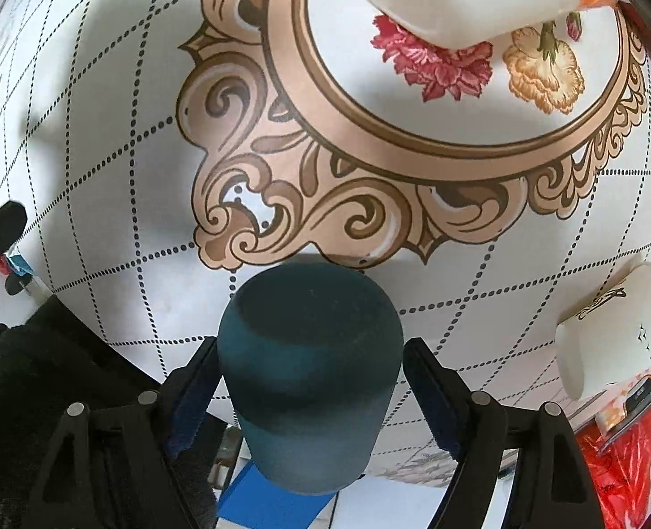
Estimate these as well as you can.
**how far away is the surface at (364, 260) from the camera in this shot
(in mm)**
119 millimetres.

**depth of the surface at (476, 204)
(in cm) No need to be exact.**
Roughly 10 centimetres from the viewpoint.

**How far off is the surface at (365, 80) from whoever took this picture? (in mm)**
Maybe 81 millimetres.

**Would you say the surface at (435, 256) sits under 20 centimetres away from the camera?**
Yes

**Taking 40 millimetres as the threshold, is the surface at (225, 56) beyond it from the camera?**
Yes

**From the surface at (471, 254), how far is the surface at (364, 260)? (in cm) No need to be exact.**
They're about 5 centimetres apart.

